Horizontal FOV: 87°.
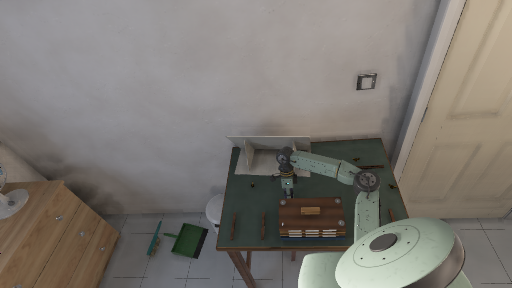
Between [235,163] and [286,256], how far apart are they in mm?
872

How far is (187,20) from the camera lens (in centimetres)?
114.3

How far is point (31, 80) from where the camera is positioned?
1.426 meters

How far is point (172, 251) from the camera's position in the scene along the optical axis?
2.109 metres

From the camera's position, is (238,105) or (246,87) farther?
(238,105)

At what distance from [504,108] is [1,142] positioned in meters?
2.903

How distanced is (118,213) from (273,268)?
58.86 inches

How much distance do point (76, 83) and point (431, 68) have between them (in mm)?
1683

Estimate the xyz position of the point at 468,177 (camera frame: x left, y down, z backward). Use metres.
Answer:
(-1.265, 0.199, -1.615)

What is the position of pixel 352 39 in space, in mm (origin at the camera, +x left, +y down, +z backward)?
(-412, -446, -1158)

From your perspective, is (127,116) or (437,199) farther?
(437,199)

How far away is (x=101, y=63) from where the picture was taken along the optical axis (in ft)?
4.341

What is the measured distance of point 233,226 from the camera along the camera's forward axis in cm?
130.1

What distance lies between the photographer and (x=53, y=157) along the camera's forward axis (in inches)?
75.05

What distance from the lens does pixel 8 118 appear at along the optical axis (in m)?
1.647

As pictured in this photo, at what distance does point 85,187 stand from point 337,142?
1965mm

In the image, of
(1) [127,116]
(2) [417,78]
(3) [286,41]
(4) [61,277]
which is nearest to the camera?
(3) [286,41]

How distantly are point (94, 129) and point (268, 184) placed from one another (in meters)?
1.126

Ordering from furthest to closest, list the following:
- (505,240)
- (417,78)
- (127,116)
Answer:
(505,240) > (127,116) > (417,78)

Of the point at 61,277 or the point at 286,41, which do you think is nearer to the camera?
the point at 286,41

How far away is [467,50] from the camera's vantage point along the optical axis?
1054 millimetres

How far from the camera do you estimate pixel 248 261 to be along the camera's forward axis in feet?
5.753

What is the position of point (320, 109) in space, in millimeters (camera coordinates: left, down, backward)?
(-344, -184, -1445)
